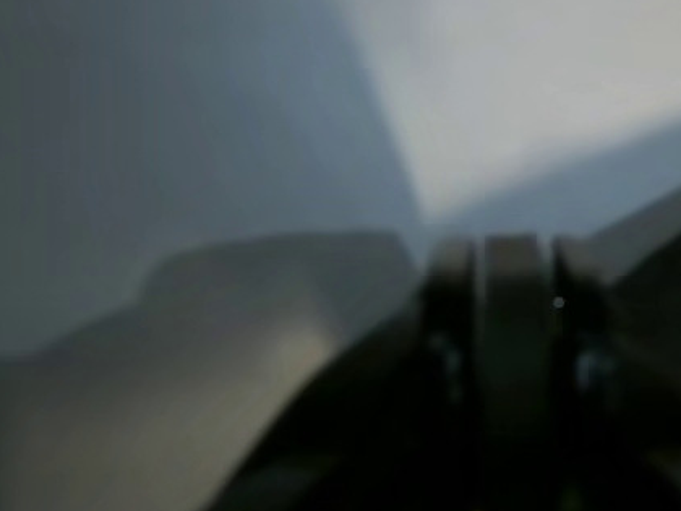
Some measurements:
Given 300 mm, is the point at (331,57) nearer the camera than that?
Yes.
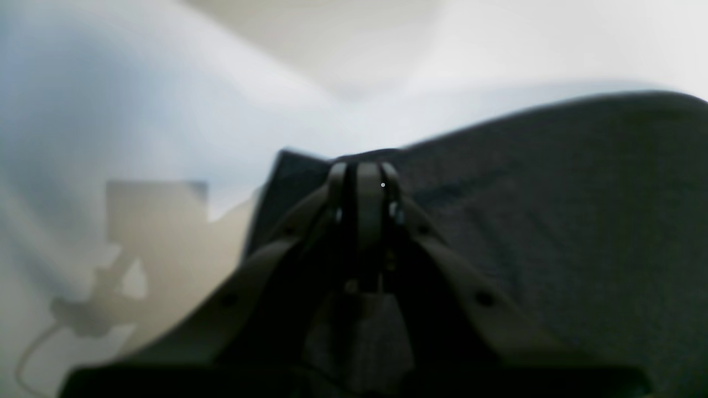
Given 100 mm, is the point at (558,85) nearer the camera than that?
No.
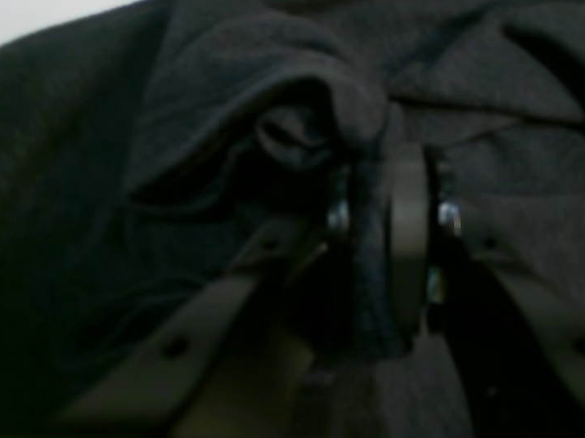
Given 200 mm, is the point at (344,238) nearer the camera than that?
Yes.
